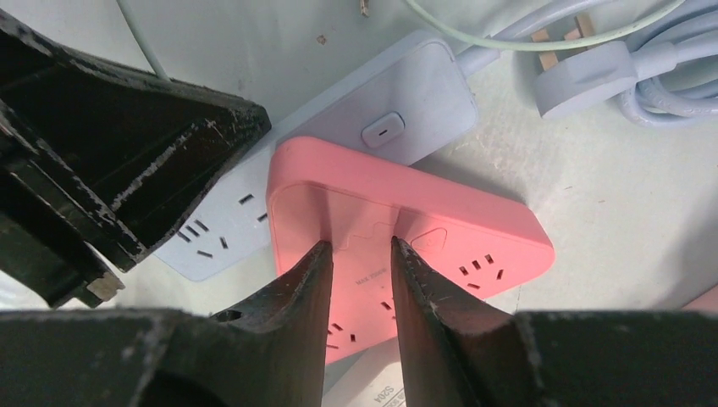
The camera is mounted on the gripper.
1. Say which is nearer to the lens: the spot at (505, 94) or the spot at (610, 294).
the spot at (505, 94)
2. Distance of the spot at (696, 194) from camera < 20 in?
Yes.
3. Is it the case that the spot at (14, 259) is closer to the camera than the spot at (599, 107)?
Yes.
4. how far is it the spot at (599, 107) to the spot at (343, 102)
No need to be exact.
Roughly 5 in.
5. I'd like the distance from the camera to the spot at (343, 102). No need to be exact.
I'd say 6 in.
